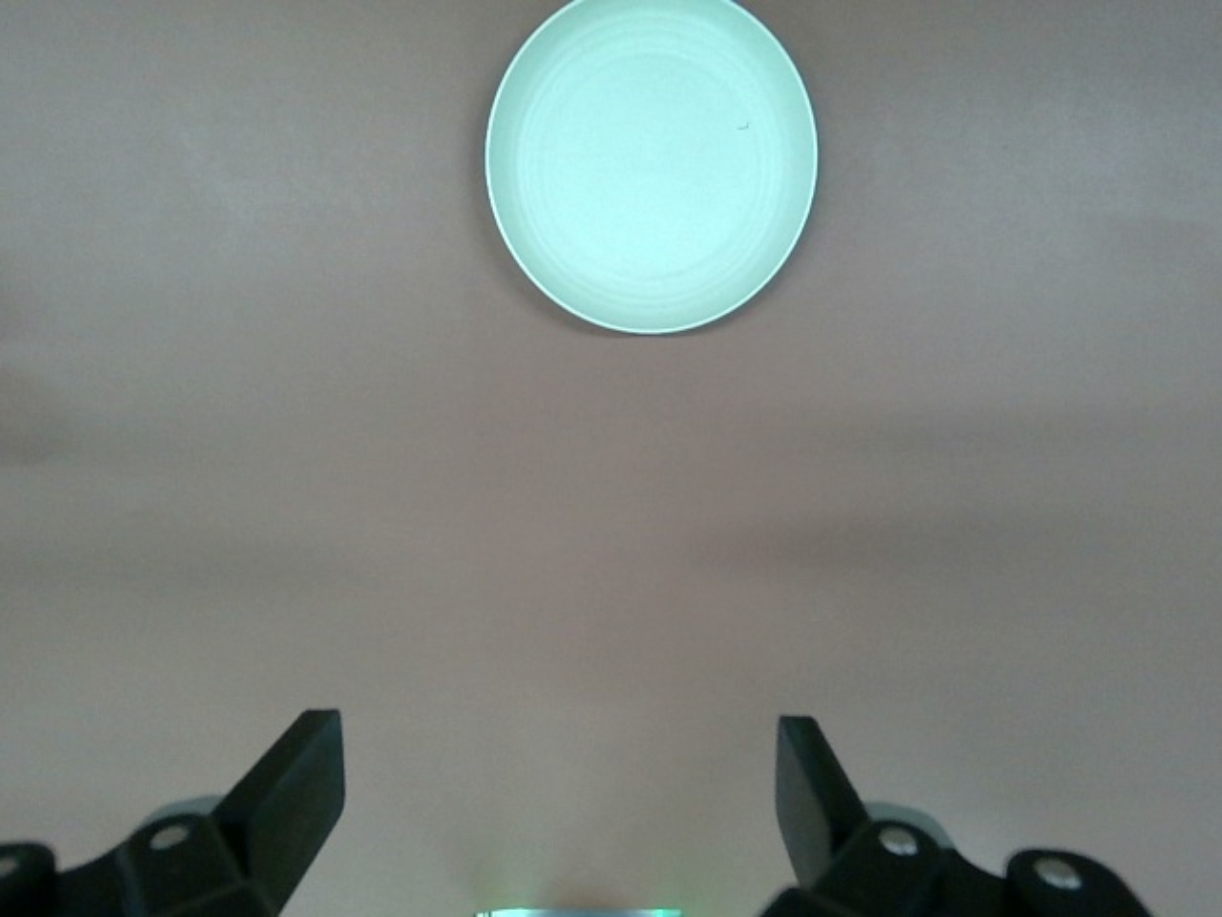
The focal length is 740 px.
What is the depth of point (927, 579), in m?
0.596
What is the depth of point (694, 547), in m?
0.589
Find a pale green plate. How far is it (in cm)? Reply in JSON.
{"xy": [652, 163], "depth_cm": 51.6}
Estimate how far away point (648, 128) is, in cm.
51.1
